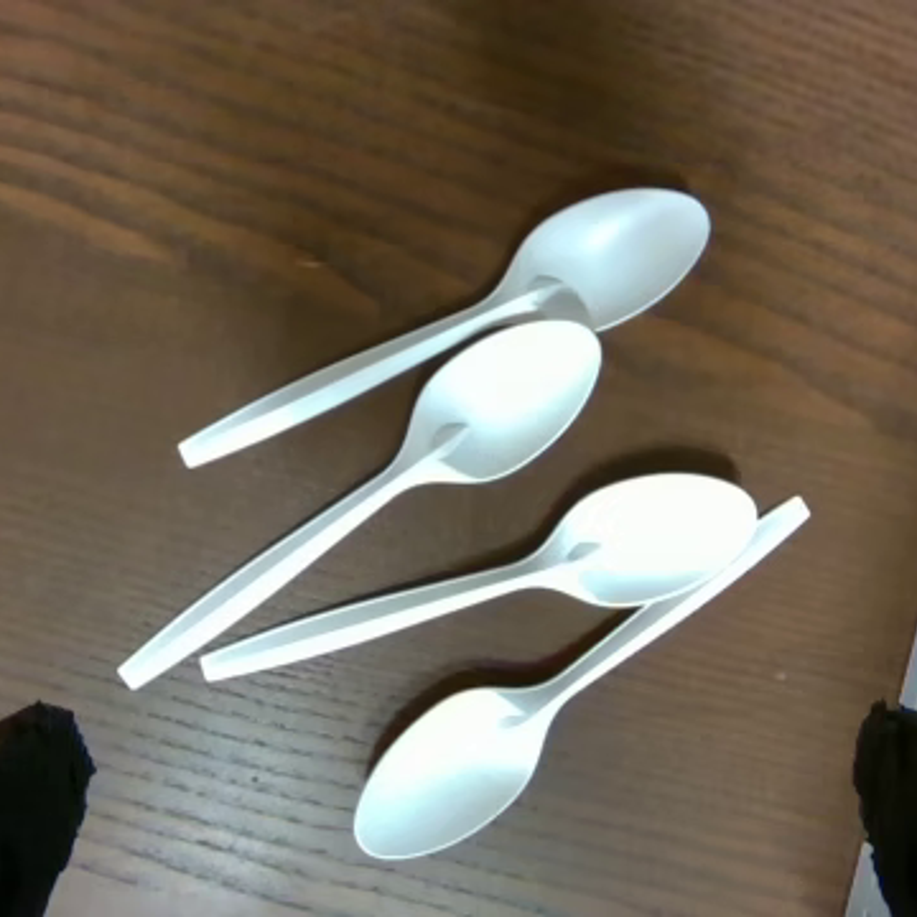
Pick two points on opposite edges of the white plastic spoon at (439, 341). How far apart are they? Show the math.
True size ≈ 16.8 cm
Edges: (194, 465), (704, 209)
Size in the image = sqrt((704 - 194)^2 + (465 - 209)^2) = 571 px
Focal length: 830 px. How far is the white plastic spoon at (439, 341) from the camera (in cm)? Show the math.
Distance = focal length * true size / size in the image = 830 * 16.8 / 571 = 24.4 cm
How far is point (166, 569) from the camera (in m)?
0.243
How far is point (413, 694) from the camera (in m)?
0.250
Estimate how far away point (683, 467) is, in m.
0.260
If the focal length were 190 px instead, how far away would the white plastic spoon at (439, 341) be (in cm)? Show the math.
Distance = focal length * true size / size in the image = 190 * 16.8 / 571 = 5.6 cm
